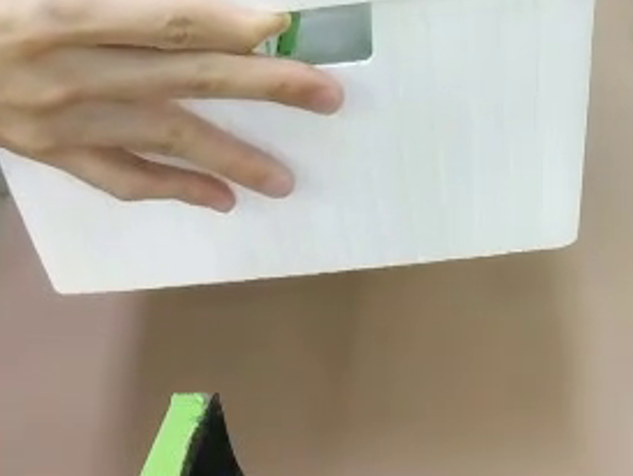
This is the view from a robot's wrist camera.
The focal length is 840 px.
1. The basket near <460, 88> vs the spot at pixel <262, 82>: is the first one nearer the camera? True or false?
false
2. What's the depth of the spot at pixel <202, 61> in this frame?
about 27.6 cm
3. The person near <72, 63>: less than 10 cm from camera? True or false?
false
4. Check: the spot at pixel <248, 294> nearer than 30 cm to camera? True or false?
false
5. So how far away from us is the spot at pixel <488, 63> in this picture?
about 32.4 cm
